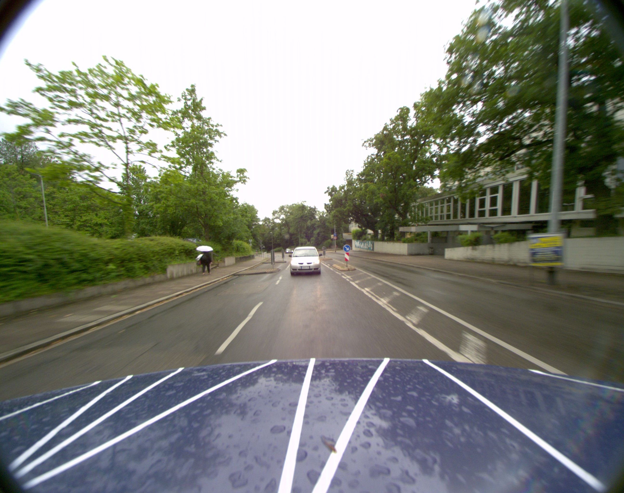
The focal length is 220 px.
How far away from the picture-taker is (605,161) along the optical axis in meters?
7.96

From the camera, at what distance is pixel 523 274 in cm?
877

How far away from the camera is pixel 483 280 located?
26.4 ft

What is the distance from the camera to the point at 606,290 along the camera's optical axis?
5927 mm

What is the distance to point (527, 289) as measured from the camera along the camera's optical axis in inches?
255

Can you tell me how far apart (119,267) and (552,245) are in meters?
14.2

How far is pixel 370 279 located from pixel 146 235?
49.5 m

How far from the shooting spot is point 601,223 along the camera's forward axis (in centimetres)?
826

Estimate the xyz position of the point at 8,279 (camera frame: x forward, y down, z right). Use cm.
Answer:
(539, 75, -748)

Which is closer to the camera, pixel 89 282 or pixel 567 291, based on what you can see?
pixel 567 291

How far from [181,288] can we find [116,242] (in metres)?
3.53

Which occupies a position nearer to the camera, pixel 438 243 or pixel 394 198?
pixel 438 243

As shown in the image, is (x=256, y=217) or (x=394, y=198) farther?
(x=256, y=217)

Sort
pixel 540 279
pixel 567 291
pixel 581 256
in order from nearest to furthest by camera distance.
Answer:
pixel 567 291, pixel 540 279, pixel 581 256

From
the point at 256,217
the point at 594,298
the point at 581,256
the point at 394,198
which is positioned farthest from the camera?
the point at 256,217

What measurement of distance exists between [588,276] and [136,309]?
14.9 metres

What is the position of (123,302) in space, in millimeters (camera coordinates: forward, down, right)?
(6869, 1684, -5946)

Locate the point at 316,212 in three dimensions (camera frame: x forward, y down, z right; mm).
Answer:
(60455, -10052, 954)

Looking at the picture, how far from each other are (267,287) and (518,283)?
29.6 ft

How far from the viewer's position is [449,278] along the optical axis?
9393mm

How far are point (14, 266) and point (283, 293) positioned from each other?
6786mm

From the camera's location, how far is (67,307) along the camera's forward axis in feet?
20.5

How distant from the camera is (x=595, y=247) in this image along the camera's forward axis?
25.7 feet
